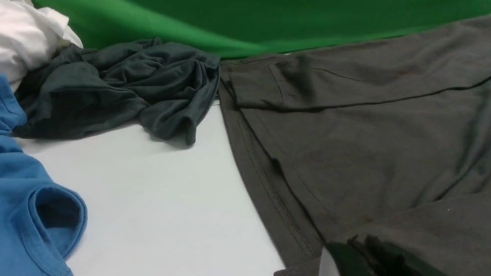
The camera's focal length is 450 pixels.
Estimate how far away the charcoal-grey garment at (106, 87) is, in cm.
54.2
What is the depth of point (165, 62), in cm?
55.3
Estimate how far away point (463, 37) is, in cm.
61.9
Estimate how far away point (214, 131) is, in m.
0.496
